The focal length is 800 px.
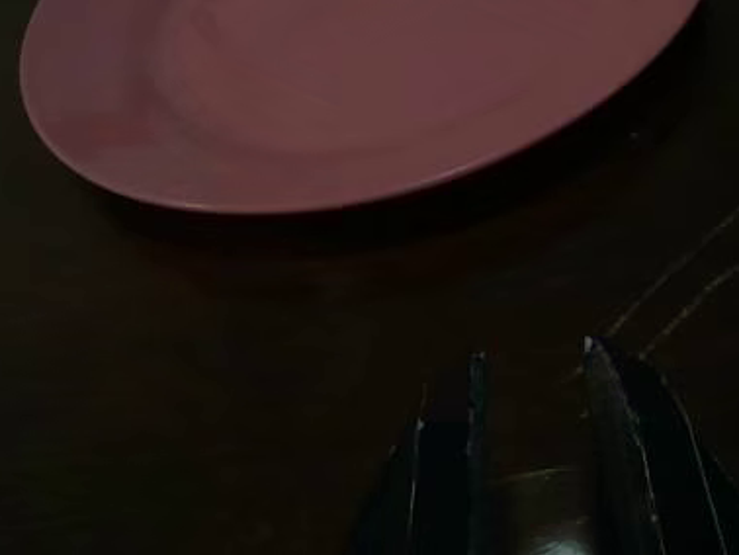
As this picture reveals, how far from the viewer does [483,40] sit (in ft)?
0.708

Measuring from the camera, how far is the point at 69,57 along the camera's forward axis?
0.236 m

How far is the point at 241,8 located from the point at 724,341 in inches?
7.18

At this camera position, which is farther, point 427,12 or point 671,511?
point 427,12

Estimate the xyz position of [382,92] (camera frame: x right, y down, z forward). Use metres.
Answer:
(0.004, -0.050, 0.213)

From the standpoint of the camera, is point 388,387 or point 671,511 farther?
point 388,387

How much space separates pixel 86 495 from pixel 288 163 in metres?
0.088

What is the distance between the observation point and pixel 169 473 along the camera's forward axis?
15.6cm

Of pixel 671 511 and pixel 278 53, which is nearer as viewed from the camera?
pixel 671 511

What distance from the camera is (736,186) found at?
16.4 cm

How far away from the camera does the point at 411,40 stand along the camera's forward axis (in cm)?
22.6

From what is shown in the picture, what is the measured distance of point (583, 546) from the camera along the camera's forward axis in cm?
11.6

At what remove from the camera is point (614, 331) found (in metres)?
0.149

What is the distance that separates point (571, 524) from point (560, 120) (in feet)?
0.289

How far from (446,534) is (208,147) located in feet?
0.514

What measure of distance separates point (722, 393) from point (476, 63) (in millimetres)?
114

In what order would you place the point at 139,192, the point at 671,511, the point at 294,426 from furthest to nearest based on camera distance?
the point at 139,192, the point at 294,426, the point at 671,511

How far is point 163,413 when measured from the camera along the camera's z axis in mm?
165

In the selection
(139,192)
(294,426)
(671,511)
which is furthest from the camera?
(139,192)

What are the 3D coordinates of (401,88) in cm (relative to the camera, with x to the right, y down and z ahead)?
(0.9, -5.1, 21.2)

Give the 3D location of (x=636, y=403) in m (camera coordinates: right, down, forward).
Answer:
(0.030, 0.014, 0.087)

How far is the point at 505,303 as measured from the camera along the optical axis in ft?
0.528

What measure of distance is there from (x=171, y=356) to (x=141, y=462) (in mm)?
24
